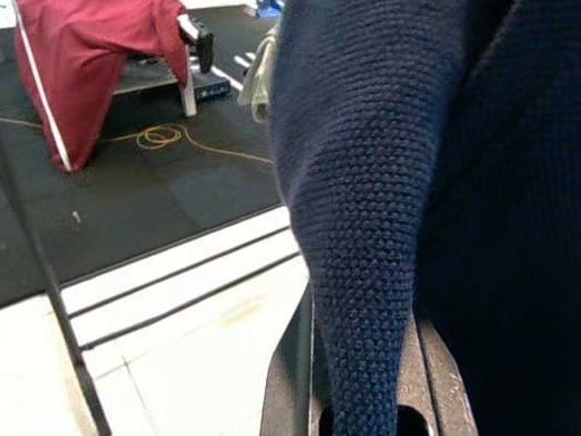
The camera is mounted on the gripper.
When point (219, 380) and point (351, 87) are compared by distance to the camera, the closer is point (351, 87).
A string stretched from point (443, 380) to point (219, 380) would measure 38.8 inches.
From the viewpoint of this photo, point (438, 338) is 2.9 inches away.
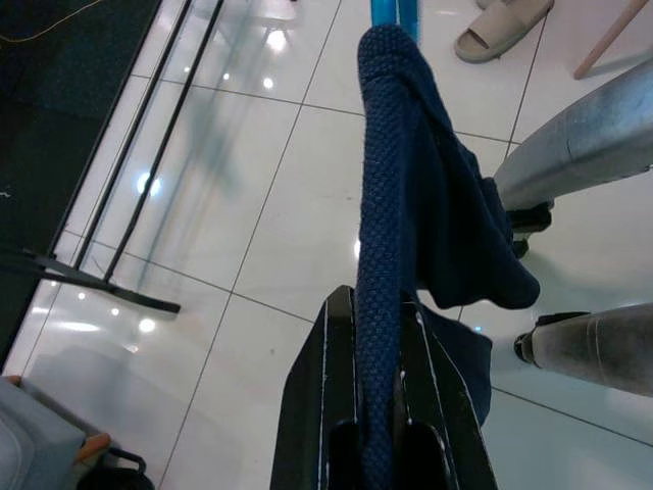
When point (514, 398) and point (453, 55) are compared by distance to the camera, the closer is point (514, 398).
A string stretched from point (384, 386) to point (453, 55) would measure 44.6 inches.
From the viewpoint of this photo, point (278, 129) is 42.2 inches away.
